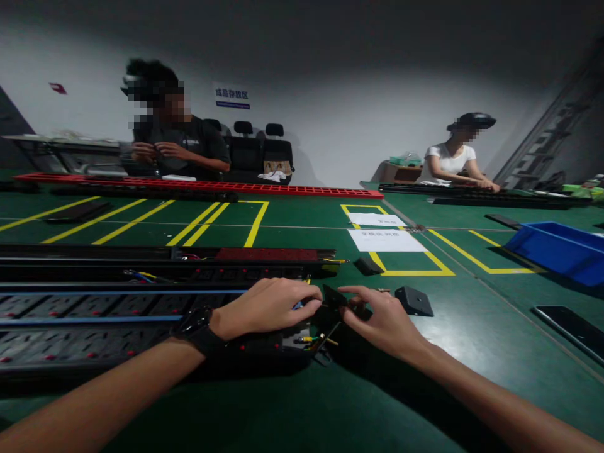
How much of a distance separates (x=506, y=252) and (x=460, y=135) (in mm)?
1192

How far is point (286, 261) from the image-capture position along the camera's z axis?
1.356 feet

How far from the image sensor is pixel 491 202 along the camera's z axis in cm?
102.8

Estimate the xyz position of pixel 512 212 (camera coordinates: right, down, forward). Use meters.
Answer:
(1.118, -0.099, 0.966)

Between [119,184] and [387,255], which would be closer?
[387,255]

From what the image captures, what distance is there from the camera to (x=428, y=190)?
112.1 cm

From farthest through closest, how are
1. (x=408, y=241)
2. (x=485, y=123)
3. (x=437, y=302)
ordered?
(x=485, y=123) → (x=408, y=241) → (x=437, y=302)

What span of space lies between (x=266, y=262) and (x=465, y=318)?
0.41 m

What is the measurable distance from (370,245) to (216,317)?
45.0 centimetres

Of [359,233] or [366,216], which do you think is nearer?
[359,233]

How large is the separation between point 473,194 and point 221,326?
142.1 centimetres

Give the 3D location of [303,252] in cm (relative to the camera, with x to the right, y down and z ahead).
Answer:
(0.5, 7.8, 44.3)

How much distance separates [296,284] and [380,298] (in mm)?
125

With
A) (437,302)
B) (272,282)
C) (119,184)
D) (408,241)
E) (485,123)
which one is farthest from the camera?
(485,123)

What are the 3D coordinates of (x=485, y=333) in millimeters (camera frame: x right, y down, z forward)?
(322, 249, 321)

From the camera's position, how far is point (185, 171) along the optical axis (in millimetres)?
1237

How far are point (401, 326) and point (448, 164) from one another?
1.74 meters

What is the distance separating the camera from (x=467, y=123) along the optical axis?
1.21 meters

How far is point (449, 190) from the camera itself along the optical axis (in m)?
1.10

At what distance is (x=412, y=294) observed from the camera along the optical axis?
1.242 feet

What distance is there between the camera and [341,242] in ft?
1.91

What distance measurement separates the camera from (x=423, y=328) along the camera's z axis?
0.33 m

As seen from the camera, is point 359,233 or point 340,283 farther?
point 359,233
